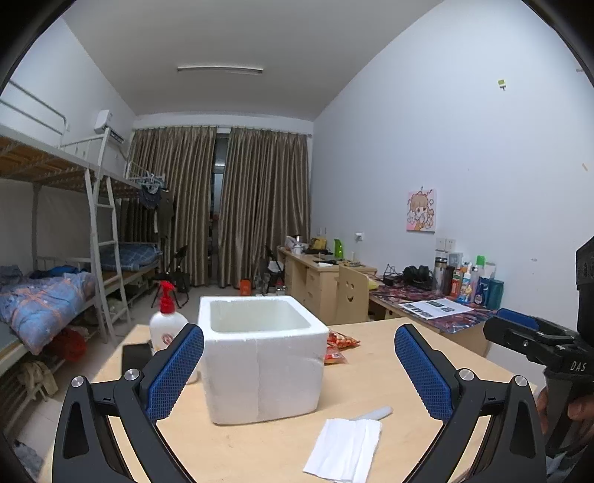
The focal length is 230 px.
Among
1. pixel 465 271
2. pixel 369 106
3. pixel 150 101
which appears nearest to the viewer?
pixel 465 271

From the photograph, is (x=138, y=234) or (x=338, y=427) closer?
(x=338, y=427)

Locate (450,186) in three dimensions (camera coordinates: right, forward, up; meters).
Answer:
(0.970, 1.173, 0.459)

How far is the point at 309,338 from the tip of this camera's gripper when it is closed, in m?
0.176

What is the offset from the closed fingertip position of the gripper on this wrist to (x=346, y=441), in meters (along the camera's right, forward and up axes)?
(0.068, 0.110, -0.221)

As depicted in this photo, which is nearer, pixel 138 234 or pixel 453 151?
pixel 453 151

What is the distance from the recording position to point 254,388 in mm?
271

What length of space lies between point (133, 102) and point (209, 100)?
1.380m

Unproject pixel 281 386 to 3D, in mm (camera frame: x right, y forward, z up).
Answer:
(-24, 287, -181)

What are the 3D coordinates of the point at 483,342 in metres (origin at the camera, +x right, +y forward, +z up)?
(0.920, 0.802, -0.413)

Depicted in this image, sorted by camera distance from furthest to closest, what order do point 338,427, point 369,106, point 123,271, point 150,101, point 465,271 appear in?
point 150,101, point 123,271, point 369,106, point 465,271, point 338,427

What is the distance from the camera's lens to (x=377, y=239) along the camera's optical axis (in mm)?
2018

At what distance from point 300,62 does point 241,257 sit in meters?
3.009

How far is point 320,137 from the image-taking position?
3.387 m

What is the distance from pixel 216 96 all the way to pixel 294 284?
310.6 cm

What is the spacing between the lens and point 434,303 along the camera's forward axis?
3.078 feet

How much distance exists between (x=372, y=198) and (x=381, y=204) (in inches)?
6.41

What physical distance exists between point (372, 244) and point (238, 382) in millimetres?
2003

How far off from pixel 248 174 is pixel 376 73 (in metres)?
2.500

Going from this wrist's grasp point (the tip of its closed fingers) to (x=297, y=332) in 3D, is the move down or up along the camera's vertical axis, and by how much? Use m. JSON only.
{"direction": "down", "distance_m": 0.062}

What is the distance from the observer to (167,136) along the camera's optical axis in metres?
3.032

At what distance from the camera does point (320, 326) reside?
0.316 meters

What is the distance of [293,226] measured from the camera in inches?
151.56

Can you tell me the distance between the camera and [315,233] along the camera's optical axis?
3638 mm

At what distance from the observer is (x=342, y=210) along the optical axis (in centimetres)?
272.4

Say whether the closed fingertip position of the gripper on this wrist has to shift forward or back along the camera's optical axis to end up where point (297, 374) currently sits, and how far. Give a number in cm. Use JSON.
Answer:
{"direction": "forward", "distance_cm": 16.3}

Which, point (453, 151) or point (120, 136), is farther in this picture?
point (120, 136)
